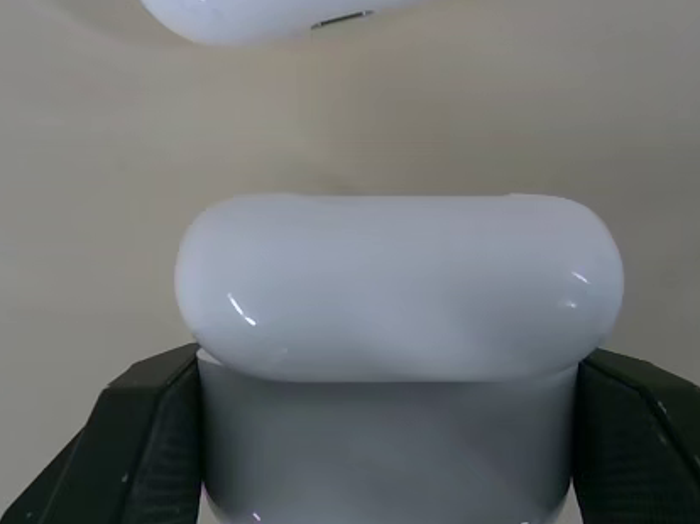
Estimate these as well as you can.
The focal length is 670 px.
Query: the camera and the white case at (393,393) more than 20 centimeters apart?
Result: Nope
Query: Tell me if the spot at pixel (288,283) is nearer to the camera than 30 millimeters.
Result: Nope
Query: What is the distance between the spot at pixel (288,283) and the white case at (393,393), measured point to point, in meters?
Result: 0.019 meters
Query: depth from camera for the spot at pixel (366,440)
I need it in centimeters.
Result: 8.0 centimeters
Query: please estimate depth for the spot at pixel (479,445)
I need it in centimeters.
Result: 8.1 centimeters
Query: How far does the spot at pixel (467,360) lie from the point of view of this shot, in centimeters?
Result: 7.7 centimeters
